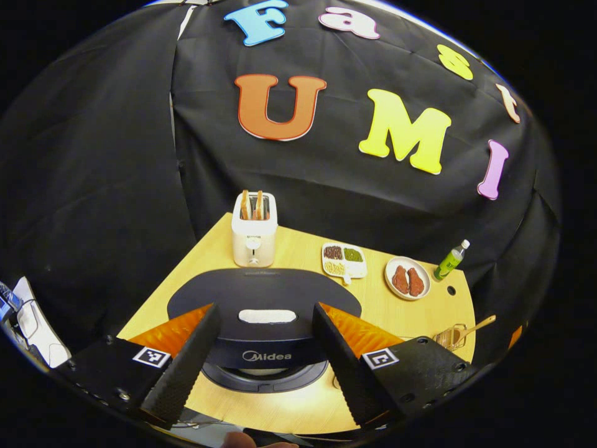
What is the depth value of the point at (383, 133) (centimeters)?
56.9 cm
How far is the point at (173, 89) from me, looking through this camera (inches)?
18.6 in
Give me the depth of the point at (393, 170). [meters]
0.637 m
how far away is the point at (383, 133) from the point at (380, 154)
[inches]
3.3 in
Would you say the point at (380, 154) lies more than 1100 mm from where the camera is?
no
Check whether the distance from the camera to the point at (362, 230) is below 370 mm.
no
